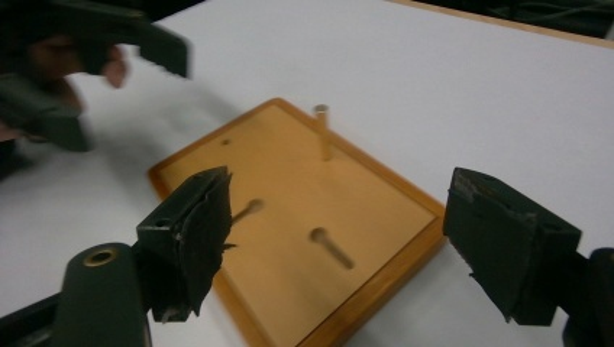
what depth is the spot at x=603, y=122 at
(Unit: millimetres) It's roughly 224 millimetres from the lens.
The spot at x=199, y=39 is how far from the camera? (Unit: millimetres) Around 424 millimetres.
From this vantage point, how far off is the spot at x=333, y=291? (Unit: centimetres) I'd estimate 14.9 centimetres.
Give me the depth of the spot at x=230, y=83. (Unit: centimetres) Around 33.4 centimetres.
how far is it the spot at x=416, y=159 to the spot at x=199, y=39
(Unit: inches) I get 13.6 inches.
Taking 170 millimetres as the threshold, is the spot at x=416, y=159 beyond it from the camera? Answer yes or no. yes
